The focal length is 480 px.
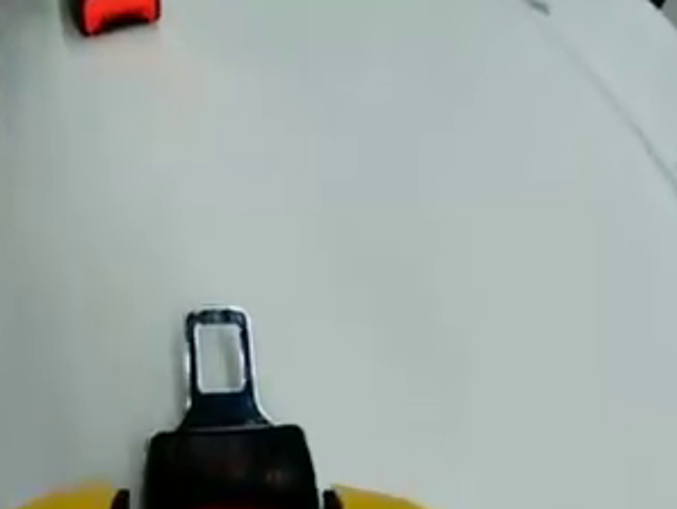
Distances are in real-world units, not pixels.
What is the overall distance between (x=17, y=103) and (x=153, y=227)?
110mm

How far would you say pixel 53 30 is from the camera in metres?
0.23

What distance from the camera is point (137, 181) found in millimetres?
187

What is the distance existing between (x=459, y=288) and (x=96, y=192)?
0.16 m

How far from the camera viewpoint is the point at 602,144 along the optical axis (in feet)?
1.03

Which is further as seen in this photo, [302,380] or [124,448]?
[302,380]

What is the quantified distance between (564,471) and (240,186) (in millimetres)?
187

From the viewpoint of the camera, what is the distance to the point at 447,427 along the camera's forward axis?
17.1cm

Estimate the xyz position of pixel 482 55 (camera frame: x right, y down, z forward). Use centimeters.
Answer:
(11.3, -14.2, 32.2)

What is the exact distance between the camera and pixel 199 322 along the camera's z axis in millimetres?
162

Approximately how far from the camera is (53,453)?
0.12 meters

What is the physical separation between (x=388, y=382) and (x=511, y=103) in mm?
215

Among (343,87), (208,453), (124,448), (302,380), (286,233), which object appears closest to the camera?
(208,453)

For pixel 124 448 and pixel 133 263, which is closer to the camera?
pixel 124 448

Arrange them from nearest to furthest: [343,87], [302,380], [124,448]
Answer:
[124,448] → [302,380] → [343,87]

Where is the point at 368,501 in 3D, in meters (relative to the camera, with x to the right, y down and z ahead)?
(0.010, 0.056, 0.101)

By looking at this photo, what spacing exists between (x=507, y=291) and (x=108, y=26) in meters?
0.25

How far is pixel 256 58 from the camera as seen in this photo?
9.86 inches

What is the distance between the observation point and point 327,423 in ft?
0.52

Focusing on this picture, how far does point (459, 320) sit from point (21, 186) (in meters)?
0.20

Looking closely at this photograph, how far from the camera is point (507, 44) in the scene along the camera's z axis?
348 mm

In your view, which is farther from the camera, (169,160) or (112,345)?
(169,160)

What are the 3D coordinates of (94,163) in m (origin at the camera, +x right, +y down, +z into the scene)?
(-0.104, -0.041, 0.186)
